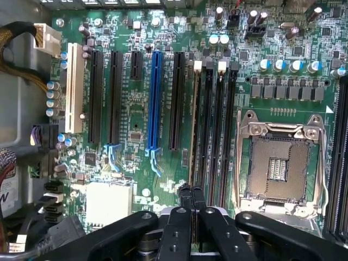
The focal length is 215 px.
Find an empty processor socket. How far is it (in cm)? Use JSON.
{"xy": [277, 169], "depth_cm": 19.4}
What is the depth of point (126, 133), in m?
0.215
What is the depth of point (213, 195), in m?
0.203
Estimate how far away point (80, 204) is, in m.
0.229
